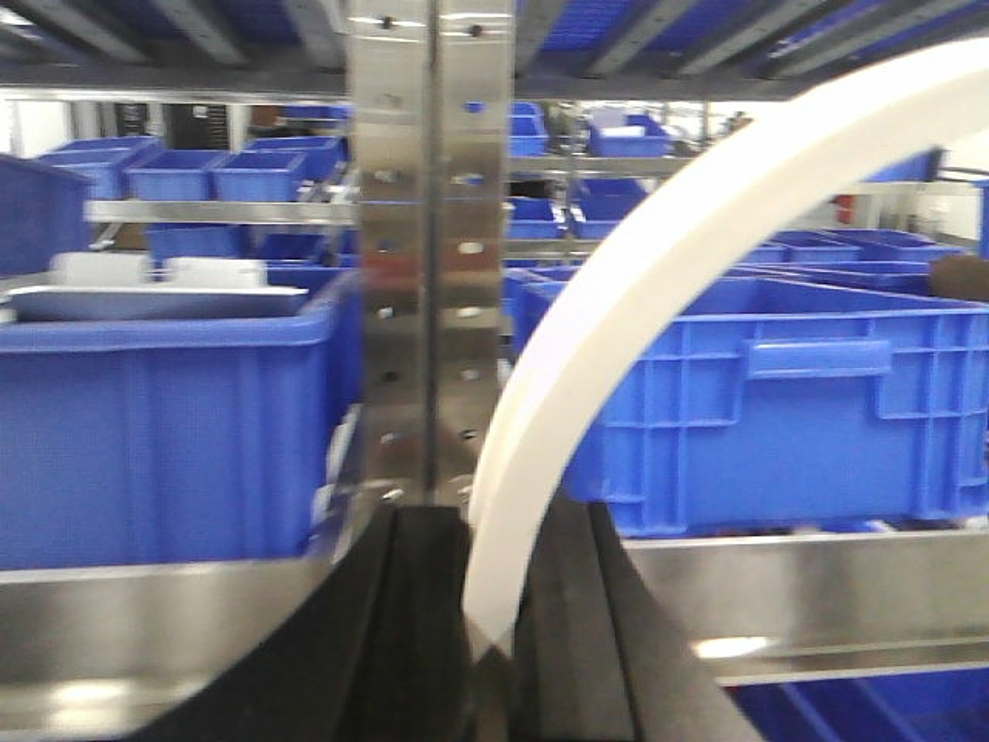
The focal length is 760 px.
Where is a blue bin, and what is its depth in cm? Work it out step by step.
Position in the image: (163, 441)
Endpoints: (174, 320), (184, 560)
Size in the image = sqrt((184 - 174)**2 + (560 - 320)**2) = 240 px
True size ~ 15.4 cm
Distance from the camera = focal length * true size / size in the image = 760 * 15.4 / 240 = 48.8 cm
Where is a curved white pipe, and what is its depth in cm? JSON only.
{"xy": [901, 107], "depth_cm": 8.5}
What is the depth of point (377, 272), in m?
0.54
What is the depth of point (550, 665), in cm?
7.6
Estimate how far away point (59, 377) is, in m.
0.45
